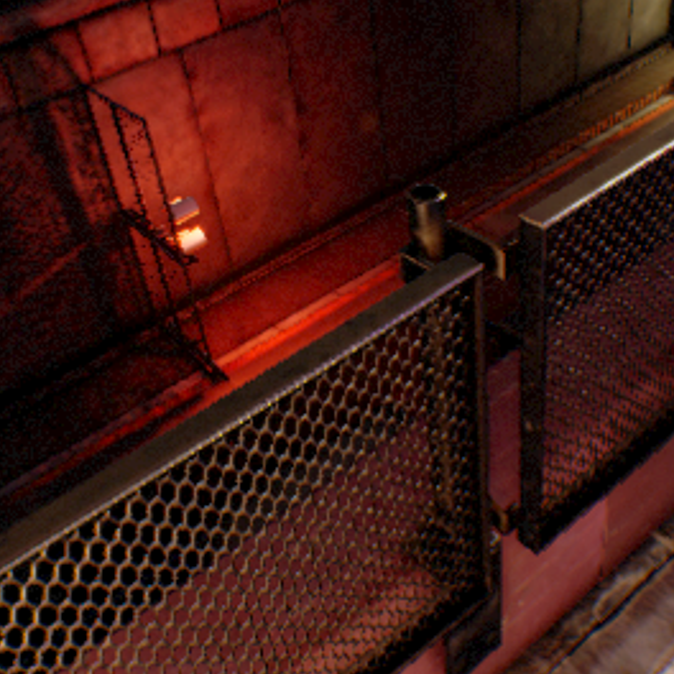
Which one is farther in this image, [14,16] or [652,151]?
[14,16]

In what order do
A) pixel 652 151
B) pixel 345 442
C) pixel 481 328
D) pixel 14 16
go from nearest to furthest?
pixel 481 328 < pixel 652 151 < pixel 345 442 < pixel 14 16

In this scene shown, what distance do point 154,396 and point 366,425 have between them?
378 inches

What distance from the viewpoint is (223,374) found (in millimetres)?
13865

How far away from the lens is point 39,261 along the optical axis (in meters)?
12.9

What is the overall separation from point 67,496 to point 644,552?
3010mm

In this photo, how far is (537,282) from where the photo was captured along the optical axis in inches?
75.4

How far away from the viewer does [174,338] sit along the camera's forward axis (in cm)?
1463

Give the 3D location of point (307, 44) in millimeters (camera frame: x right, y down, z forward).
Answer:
(-570, -5332, 14255)

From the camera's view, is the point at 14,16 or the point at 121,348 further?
the point at 121,348

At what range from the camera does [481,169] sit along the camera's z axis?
1799 cm

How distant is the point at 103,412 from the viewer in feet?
44.7

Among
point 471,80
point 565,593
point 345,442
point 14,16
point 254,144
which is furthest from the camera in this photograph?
point 471,80

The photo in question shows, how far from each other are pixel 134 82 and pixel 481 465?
464 inches

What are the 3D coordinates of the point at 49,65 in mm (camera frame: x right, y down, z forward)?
(-4289, -4062, 11408)

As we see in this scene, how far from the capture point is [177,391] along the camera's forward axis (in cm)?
1374

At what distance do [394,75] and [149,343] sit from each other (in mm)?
7118

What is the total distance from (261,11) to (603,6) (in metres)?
9.82

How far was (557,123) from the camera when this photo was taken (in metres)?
19.1

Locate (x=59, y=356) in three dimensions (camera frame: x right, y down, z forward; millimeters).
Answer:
(-4899, 277, 14045)

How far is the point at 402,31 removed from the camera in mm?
15540

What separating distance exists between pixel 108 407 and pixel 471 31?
10.5 metres

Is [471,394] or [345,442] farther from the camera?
[345,442]
